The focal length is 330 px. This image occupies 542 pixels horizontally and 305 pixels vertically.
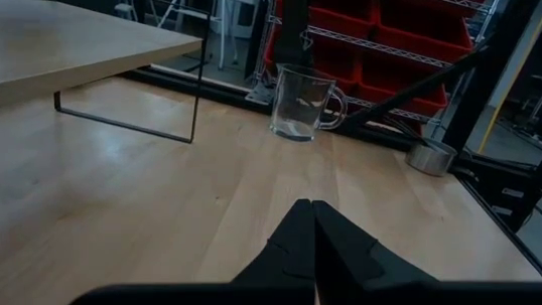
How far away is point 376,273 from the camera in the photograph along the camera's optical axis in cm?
6.0

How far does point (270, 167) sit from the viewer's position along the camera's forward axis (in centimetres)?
47.1

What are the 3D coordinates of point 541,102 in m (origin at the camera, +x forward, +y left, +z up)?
(3.586, -3.103, 0.579)

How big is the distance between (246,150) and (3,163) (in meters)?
0.289

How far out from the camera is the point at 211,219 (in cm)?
33.2

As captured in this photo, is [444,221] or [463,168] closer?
[444,221]

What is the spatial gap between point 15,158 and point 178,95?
0.353m

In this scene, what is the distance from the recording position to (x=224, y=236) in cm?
31.5

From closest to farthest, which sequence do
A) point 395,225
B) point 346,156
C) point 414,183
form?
point 395,225, point 414,183, point 346,156

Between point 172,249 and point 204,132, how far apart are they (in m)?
0.276

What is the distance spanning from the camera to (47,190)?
1.046 ft

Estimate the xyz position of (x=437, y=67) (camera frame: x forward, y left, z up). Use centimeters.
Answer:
(179.9, -93.9, 47.6)

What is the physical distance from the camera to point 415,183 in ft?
1.747

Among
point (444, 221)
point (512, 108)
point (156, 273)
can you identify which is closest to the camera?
point (156, 273)

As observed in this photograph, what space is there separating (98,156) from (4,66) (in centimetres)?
24.0

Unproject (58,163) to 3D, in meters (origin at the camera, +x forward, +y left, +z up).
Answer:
(0.364, 0.232, -0.012)

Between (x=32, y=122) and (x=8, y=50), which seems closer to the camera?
(x=8, y=50)

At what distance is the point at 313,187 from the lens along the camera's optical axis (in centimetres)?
44.4

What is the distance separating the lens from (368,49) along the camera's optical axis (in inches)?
74.89

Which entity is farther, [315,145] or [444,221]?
[315,145]

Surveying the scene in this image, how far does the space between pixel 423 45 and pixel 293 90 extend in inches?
59.78

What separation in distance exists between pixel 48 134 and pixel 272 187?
0.949ft

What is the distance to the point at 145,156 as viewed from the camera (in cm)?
42.3
